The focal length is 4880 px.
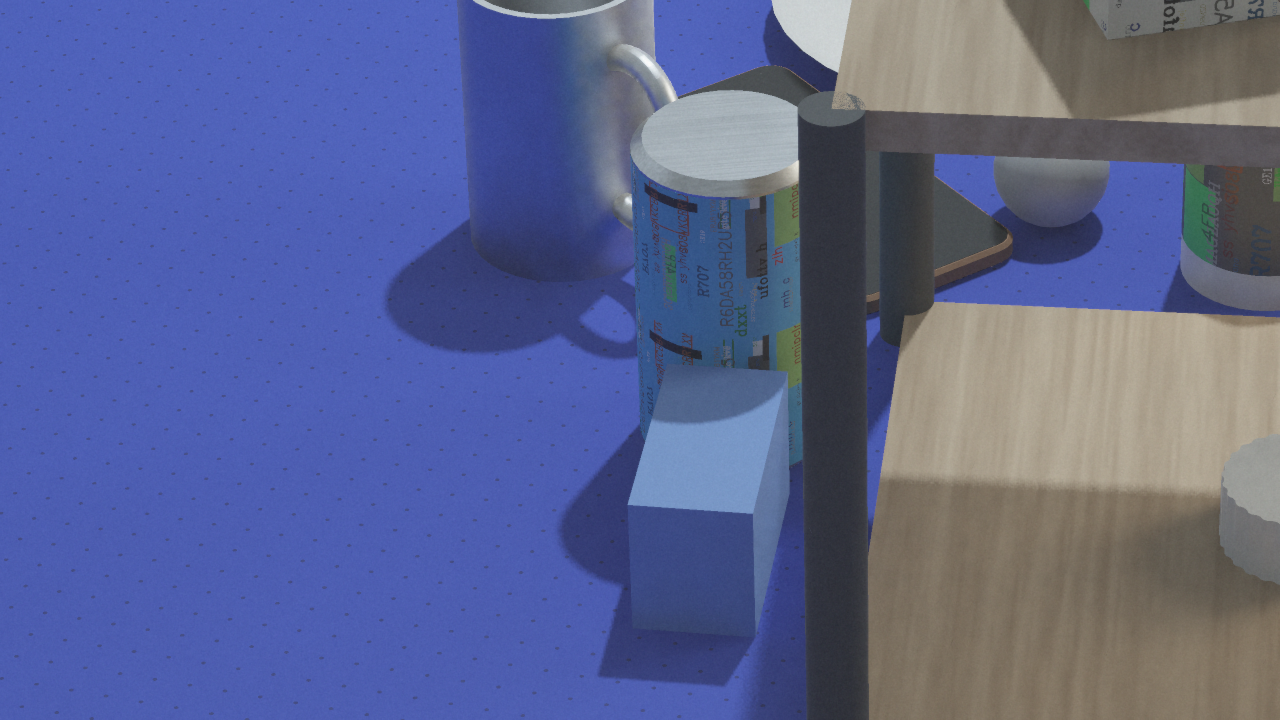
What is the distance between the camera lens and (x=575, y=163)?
175.9 centimetres

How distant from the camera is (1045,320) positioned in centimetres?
173.2

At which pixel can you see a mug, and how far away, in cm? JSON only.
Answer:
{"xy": [555, 130], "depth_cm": 175.1}

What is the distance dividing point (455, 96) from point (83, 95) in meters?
0.15

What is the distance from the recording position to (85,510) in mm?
1677

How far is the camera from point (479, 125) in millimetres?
1767

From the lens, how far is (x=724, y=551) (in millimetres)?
1588

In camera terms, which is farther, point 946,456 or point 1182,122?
point 946,456

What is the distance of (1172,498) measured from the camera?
164.0 cm

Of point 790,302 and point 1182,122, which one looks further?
point 790,302

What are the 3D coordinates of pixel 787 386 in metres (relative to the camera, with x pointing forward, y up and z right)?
(1.647, -0.009, 0.050)

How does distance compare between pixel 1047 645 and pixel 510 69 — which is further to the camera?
pixel 510 69

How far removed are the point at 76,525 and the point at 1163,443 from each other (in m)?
0.37

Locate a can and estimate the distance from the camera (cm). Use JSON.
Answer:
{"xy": [718, 242], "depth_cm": 162.0}

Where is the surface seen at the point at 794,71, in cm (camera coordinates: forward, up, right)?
(190.7, 11.3, 6.0)

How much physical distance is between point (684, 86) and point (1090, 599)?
14.93 inches

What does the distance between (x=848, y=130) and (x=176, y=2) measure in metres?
0.63

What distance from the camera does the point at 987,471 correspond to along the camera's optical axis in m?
1.66

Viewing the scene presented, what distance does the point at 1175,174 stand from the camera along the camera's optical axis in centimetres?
183.5
